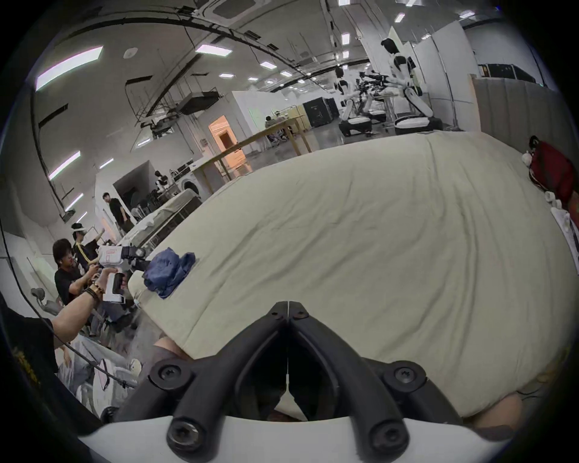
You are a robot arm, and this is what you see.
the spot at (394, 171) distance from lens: 44.7 centimetres.
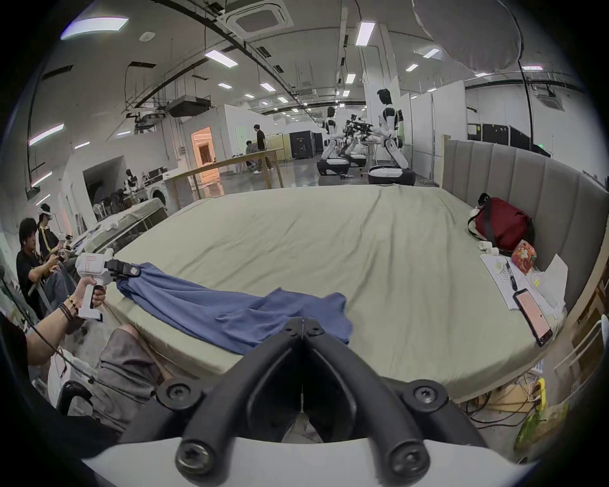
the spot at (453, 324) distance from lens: 23.4 centimetres.
